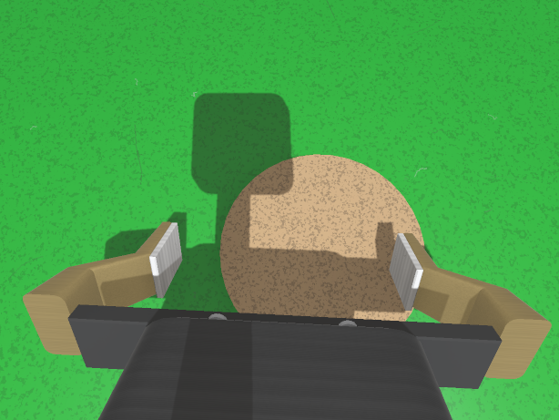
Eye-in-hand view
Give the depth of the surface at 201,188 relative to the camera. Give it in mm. 161 mm
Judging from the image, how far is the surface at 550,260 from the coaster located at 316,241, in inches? 4.4 in
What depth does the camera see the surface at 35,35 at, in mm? 186 mm
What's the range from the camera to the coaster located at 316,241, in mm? 150 mm
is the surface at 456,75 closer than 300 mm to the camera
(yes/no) yes
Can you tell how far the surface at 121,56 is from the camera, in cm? 18.2 cm
